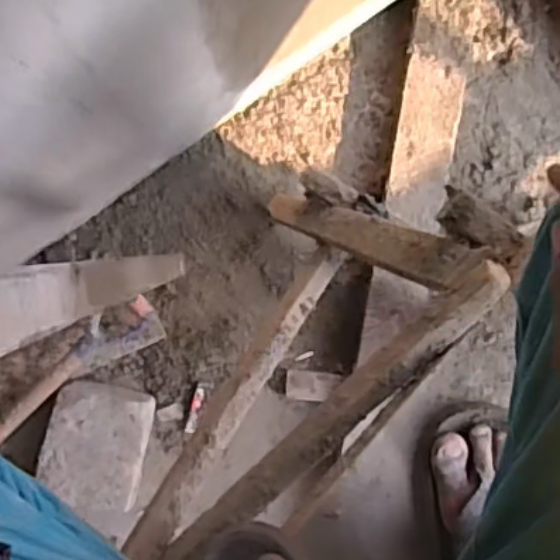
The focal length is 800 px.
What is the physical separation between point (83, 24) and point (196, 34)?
298 mm

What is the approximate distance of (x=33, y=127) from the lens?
3.006ft

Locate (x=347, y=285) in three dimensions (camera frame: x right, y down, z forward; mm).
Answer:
(145, 12, 1715)

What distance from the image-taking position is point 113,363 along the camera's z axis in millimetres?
1699

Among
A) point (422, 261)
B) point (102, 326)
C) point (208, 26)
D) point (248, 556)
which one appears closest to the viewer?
point (248, 556)

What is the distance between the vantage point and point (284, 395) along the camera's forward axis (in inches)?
66.93

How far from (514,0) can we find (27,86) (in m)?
1.279

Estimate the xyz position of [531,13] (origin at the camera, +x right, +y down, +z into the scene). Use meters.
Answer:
(0.546, -0.579, 1.747)

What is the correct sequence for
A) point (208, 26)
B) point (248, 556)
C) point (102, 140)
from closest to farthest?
point (248, 556) < point (208, 26) < point (102, 140)

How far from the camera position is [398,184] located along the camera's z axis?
1672 millimetres

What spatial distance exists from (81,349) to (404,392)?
3.355ft

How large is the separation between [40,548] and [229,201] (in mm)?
1312

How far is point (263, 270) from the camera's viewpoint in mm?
1737

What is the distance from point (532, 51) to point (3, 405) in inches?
53.53

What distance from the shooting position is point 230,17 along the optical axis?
1052mm

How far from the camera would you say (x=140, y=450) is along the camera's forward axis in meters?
1.649

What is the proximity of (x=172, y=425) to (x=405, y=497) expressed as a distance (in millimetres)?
1065

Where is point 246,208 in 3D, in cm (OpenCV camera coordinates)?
(-7.3, -15.6, 174.0)

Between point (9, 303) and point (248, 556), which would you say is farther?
point (248, 556)

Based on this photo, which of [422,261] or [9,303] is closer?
[9,303]

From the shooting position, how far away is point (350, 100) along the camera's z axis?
174.6 centimetres

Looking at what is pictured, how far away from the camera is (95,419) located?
1627 millimetres

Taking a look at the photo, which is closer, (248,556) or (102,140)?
(248,556)
